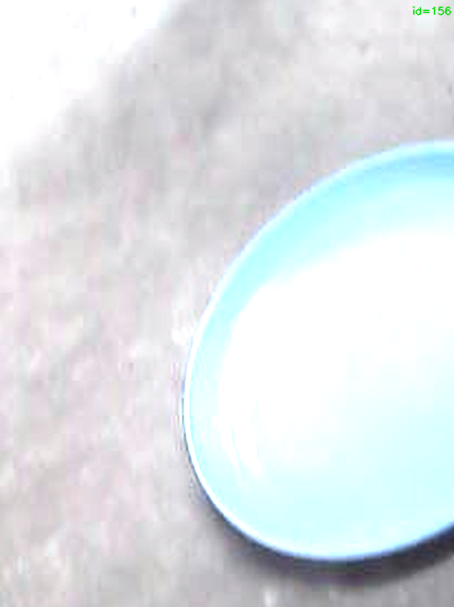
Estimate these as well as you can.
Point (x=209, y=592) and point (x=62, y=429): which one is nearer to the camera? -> point (x=209, y=592)
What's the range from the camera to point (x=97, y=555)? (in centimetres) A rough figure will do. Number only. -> 51
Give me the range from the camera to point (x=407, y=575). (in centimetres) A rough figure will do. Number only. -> 40
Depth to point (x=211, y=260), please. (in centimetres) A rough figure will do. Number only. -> 58
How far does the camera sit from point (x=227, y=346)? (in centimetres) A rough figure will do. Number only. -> 51
